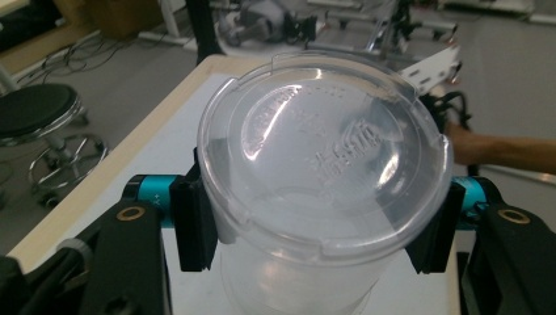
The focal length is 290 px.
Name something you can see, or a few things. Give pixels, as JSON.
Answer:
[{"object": "cup", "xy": [324, 163]}]

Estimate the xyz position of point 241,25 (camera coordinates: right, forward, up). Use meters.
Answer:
(-0.264, 2.062, 0.959)

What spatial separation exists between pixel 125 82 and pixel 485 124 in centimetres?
206.3

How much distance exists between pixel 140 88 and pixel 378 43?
158.2 centimetres

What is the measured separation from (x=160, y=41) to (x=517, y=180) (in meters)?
2.403

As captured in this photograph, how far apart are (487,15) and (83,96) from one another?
2992 millimetres

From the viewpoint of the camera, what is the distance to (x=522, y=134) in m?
1.291

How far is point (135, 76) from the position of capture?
6.118 feet

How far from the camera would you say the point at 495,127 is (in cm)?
132.7

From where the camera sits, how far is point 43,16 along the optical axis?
2.019 meters

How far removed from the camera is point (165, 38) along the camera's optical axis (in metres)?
2.170

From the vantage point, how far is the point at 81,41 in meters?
2.267

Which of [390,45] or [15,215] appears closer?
[15,215]

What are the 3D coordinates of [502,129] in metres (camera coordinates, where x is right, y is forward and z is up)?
(1.050, 1.320, 0.133)

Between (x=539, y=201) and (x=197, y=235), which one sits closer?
(x=197, y=235)

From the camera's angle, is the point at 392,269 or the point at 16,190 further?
the point at 16,190

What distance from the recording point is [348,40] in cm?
207.3

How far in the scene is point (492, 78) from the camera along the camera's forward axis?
5.307 feet
